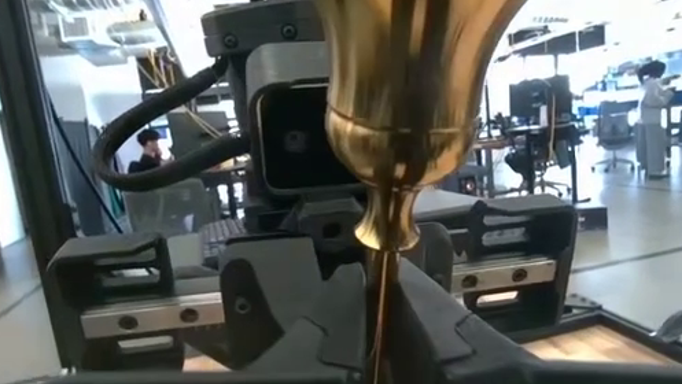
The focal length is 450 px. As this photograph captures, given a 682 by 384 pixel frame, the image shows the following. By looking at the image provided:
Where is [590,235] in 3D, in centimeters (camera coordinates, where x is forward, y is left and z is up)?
(381.9, -212.7, -37.1)

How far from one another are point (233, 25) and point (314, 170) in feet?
0.252

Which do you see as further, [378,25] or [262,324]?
[262,324]

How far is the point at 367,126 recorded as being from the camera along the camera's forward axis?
0.079 meters

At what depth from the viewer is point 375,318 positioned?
0.307ft

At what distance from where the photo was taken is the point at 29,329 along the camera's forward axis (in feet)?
10.233

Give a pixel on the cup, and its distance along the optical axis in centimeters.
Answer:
[375, 283], 9.2 centimeters

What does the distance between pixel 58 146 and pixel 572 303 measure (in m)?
0.773

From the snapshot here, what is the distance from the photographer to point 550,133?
449.9 cm

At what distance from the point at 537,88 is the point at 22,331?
4.975 m

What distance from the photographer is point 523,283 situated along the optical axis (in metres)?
0.172

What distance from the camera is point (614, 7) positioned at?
4.758 metres

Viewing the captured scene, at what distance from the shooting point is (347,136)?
0.268 ft

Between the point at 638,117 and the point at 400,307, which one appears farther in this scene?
the point at 638,117

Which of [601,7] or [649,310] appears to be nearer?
[649,310]

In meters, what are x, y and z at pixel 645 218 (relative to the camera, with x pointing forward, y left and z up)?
(4.027, -2.732, -0.242)

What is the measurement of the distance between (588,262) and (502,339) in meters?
3.660

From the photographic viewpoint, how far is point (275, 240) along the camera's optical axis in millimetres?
139
